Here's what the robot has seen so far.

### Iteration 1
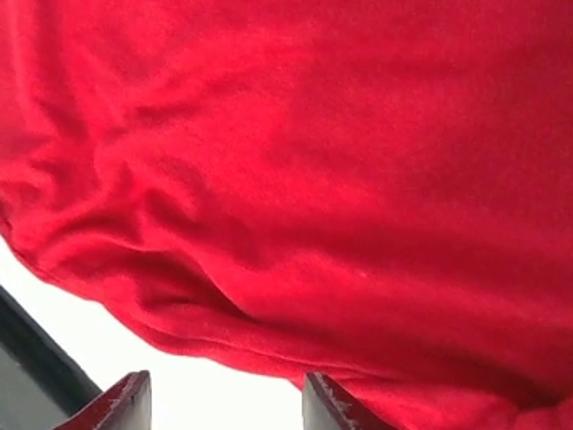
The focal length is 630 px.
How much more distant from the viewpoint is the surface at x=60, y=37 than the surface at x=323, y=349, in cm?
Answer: The surface at x=60, y=37 sits 3.9cm further back.
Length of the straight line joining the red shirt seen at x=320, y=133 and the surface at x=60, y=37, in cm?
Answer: Just about 11.4cm.

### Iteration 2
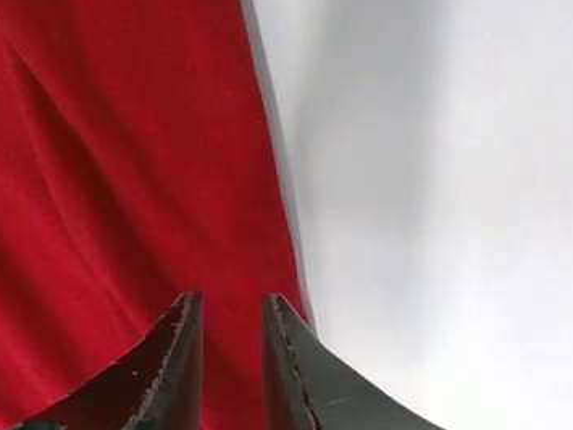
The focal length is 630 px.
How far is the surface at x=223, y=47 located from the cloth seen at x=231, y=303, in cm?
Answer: They're about 6.9cm apart.
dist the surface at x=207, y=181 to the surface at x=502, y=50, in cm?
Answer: approx 7.9cm
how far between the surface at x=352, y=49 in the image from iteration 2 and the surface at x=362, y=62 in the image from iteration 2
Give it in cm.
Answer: The distance is about 0.4cm.
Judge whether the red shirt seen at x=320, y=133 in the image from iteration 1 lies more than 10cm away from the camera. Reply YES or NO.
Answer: YES
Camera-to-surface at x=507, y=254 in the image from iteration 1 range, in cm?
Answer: 17.2cm or so.
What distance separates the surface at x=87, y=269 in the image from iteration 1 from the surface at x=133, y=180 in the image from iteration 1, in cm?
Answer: Roughly 4.2cm in a straight line.
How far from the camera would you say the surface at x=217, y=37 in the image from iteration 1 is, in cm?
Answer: Looks like 20.0cm.
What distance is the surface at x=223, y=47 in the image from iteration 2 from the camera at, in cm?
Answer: About 16.3cm.
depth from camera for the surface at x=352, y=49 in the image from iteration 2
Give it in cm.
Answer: Close to 16.2cm.
